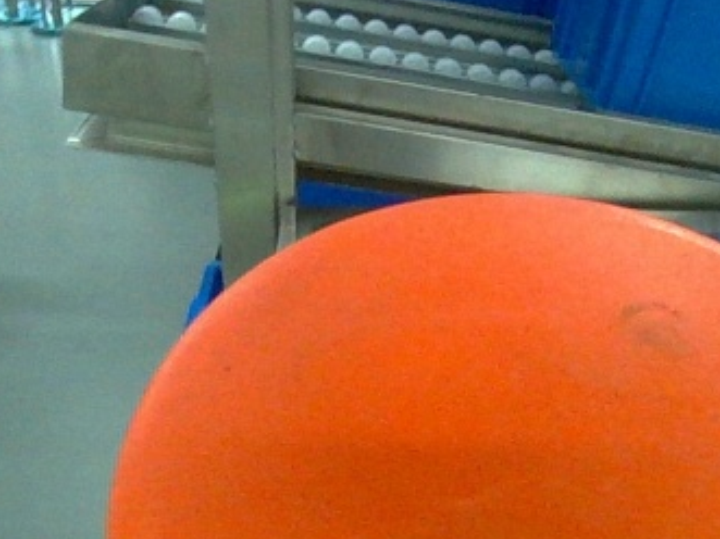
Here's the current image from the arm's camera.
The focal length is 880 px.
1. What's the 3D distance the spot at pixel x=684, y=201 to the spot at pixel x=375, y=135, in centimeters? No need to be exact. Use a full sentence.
The 3D distance between the spot at pixel x=684, y=201 and the spot at pixel x=375, y=135 comes to 28 cm.
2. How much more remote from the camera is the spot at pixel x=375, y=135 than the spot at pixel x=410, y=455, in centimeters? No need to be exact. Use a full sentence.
The camera's distance to the spot at pixel x=375, y=135 is greater than its distance to the spot at pixel x=410, y=455 by 67 cm.
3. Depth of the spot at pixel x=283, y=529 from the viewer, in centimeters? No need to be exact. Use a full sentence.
Along the camera's viewing axis, the spot at pixel x=283, y=529 is 6 cm out.
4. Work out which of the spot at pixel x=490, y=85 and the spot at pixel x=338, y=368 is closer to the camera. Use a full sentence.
When the spot at pixel x=490, y=85 and the spot at pixel x=338, y=368 are compared by distance to the camera, the closer is the spot at pixel x=338, y=368.
